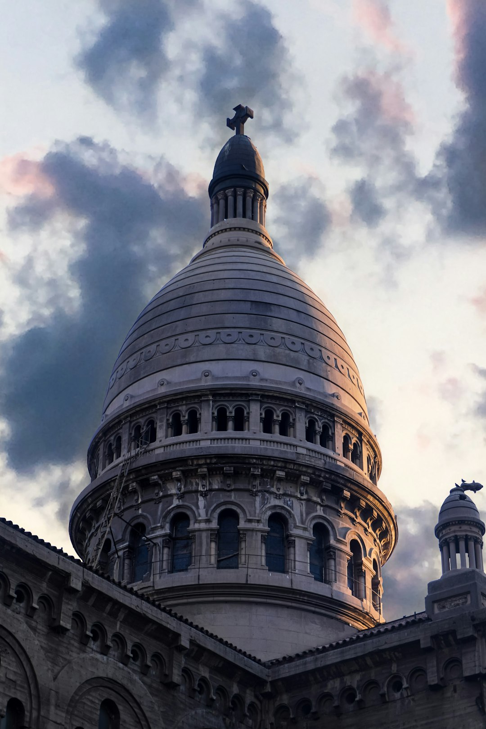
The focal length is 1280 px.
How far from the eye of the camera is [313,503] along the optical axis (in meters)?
54.8

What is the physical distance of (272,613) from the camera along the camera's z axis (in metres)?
51.1

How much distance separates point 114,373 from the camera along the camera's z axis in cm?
6381

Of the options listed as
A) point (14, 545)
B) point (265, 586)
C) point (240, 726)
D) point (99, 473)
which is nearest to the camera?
point (14, 545)

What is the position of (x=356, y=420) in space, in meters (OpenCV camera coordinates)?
(5.34, 2.64, 60.22)

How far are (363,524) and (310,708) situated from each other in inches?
627

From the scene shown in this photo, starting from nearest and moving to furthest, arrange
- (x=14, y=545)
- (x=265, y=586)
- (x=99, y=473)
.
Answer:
1. (x=14, y=545)
2. (x=265, y=586)
3. (x=99, y=473)

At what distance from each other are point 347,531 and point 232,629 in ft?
26.0

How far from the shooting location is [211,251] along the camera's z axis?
69125 millimetres

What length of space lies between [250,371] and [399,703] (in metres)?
21.5

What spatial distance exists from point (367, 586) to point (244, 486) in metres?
7.15

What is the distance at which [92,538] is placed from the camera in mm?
57688

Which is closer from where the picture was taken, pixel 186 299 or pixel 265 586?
pixel 265 586

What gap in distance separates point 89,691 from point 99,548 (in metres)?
18.2

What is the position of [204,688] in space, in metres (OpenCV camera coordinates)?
(-1.22, 10.30, 40.53)

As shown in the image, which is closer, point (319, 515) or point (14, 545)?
point (14, 545)

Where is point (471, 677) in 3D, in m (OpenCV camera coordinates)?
(6.83, 9.36, 38.19)

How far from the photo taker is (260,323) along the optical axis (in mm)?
60719

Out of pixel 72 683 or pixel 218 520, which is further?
pixel 218 520

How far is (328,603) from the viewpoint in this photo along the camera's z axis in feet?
172

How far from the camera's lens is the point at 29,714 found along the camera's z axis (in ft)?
111

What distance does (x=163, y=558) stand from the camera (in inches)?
2084

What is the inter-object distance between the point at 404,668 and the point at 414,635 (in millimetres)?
1118
